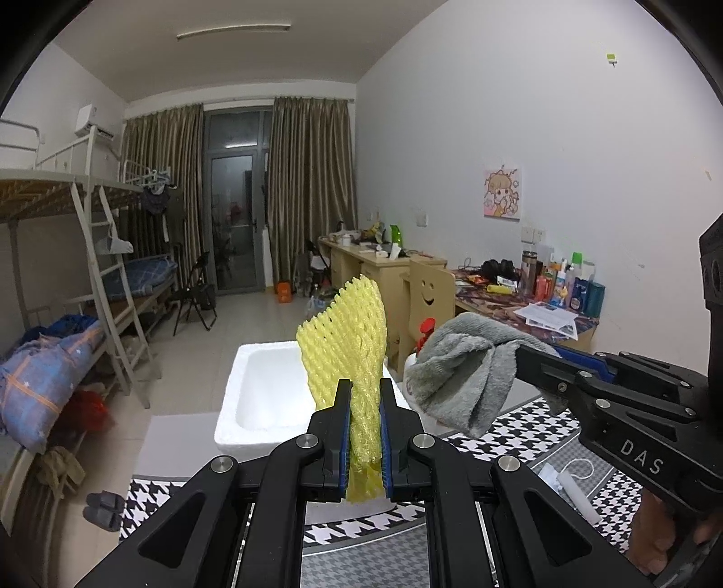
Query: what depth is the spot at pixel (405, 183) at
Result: 240.1 centimeters
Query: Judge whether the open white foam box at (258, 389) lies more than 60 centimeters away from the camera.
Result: no
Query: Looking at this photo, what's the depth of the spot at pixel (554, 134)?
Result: 93.5 centimeters
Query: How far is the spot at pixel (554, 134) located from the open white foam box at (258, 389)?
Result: 161.0 centimeters
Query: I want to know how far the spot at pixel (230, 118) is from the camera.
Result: 276.5 centimeters
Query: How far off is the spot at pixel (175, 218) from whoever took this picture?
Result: 258.7 centimeters
